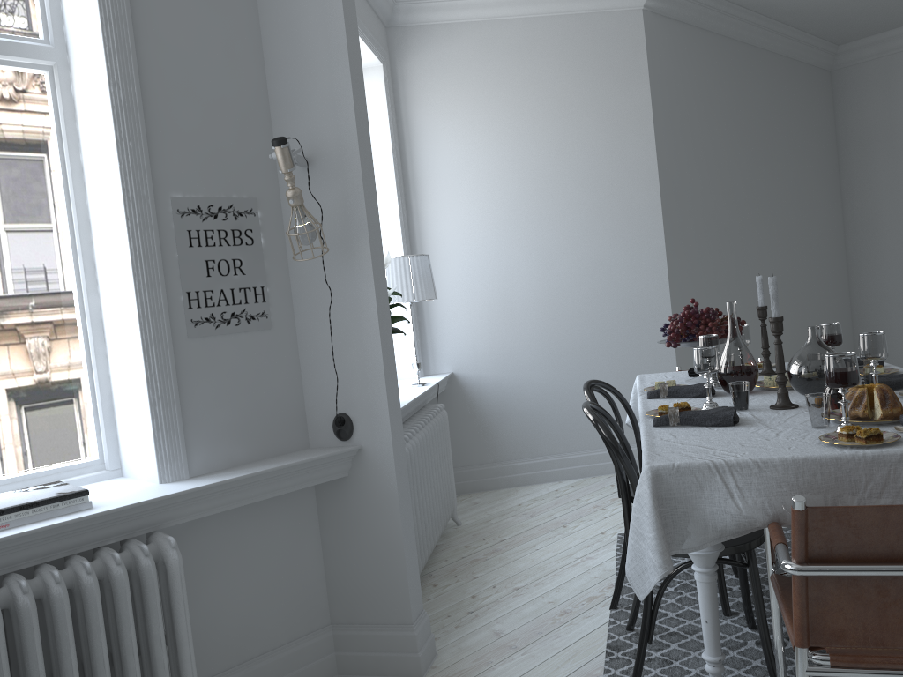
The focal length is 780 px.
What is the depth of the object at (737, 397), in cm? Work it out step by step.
Endpoints: (739, 380), (739, 410)
Real size ≈ 10.0 cm
Size in pixels = 410 − 380 = 30 px
Distance from the camera = focal length × real size ÷ size in pixels = 780 × 10.0 ÷ 30 = 260.0 cm
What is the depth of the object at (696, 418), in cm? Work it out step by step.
Endpoints: (653, 420), (738, 415)
Real size ≈ 26.3 cm
Size in pixels = √((738 − 653)² + (420 − 415)²) = 85 px
Distance from the camera = focal length × real size ÷ size in pixels = 780 × 26.3 ÷ 85 = 241.3 cm
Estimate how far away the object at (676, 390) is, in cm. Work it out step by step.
Endpoints: (647, 393), (706, 389)
Real size ≈ 22.7 cm
Size in pixels = √((706 − 647)² + (393 − 389)²) = 59 px
Distance from the camera = focal length × real size ÷ size in pixels = 780 × 22.7 ÷ 59 = 300.1 cm
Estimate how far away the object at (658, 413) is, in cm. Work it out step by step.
Endpoints: (645, 416), (700, 408)
Real size ≈ 18.7 cm
Size in pixels = √((700 − 645)² + (416 − 408)²) = 56 px
Distance from the camera = focal length × real size ÷ size in pixels = 780 × 18.7 ÷ 56 = 260.5 cm
